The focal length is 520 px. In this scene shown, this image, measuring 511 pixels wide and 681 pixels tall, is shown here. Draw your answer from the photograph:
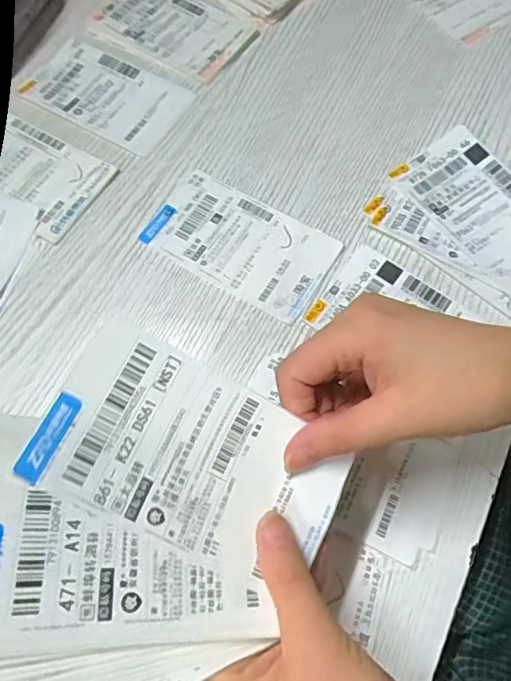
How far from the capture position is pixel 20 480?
196mm

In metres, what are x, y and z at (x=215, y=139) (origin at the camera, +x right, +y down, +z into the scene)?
(-0.031, -0.159, 0.409)

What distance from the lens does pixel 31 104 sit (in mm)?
421

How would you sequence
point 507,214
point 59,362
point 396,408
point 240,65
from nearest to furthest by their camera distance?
1. point 396,408
2. point 59,362
3. point 507,214
4. point 240,65

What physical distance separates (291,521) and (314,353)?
0.08 m

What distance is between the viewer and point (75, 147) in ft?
1.33

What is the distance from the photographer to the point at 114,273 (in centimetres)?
36.4

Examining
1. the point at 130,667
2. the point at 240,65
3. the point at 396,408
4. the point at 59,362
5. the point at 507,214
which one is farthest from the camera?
the point at 240,65

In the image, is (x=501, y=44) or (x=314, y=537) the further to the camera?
(x=501, y=44)

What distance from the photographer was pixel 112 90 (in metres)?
0.43

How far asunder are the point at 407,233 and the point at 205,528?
0.842ft

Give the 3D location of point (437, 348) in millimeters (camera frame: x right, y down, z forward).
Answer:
(75, 3, 214)

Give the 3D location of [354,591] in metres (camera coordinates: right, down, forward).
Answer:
(0.055, 0.139, 0.288)

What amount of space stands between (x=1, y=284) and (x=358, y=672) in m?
0.31

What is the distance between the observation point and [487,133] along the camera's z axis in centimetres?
40.5

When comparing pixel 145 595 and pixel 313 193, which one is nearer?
pixel 145 595

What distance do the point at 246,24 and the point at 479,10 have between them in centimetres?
20.9

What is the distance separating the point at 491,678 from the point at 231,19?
0.54 m

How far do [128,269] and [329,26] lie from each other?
28.9 centimetres

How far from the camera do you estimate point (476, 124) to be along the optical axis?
40.9 centimetres

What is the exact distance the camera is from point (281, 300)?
35.6 cm

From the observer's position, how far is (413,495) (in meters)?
0.31

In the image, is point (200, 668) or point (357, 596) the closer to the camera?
point (200, 668)
